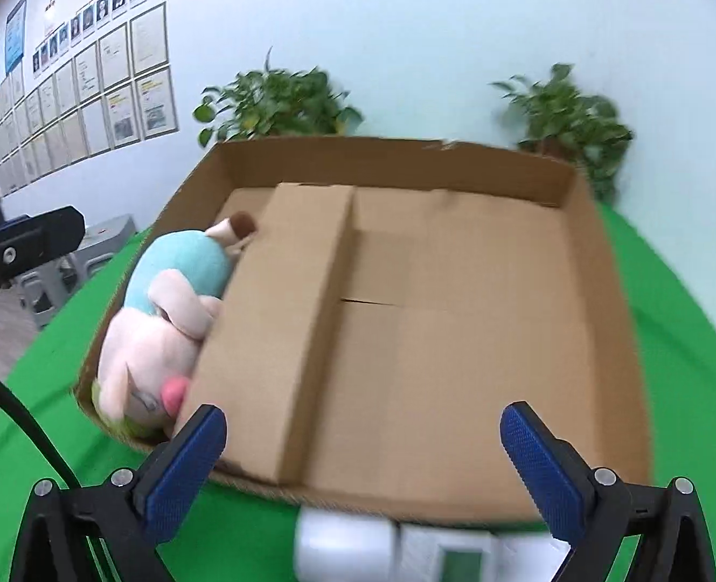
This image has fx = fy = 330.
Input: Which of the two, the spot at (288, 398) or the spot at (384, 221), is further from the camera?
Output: The spot at (384, 221).
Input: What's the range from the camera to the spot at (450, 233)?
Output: 32.9cm.
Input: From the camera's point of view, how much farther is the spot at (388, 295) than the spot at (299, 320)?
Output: 7.5cm.
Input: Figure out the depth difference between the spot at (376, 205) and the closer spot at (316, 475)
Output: 14.4cm.
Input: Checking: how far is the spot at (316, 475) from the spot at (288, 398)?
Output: 7.1cm.
